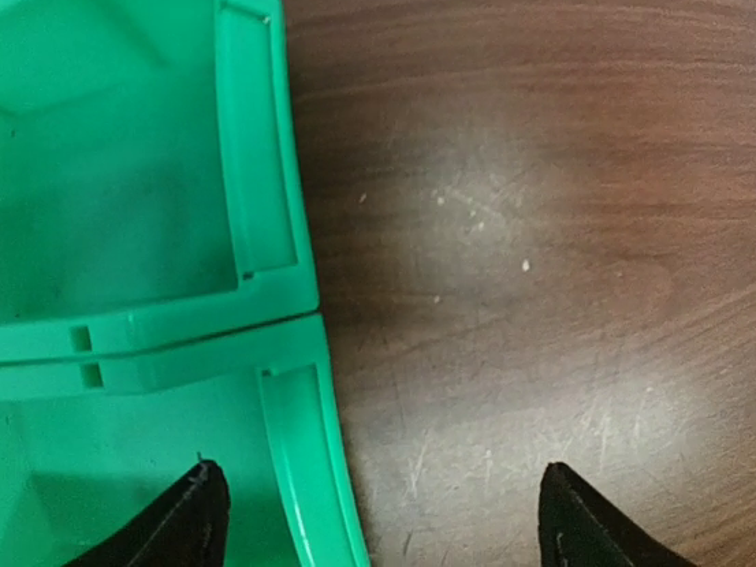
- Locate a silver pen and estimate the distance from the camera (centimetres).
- No silver pen in view, so I can't say.
